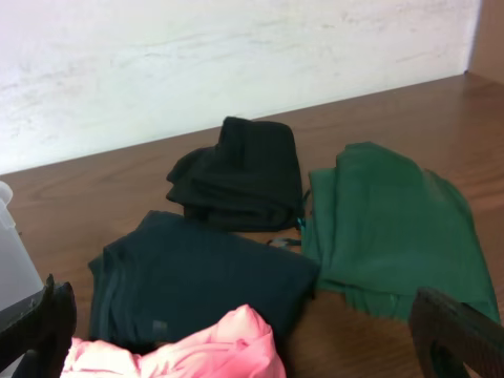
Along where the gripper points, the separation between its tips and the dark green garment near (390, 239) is 15cm.
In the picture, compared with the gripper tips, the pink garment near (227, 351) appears lower.
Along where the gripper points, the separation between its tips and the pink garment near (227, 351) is 7cm.
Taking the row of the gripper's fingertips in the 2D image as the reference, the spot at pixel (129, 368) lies below it.
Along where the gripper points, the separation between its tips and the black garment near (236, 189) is 24cm.
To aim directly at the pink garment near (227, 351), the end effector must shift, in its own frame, down.
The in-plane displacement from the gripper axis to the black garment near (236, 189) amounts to 1cm to the left and 7cm down.
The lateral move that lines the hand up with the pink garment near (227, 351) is 1cm to the left.
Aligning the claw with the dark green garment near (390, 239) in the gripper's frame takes 11cm to the right and 7cm down.
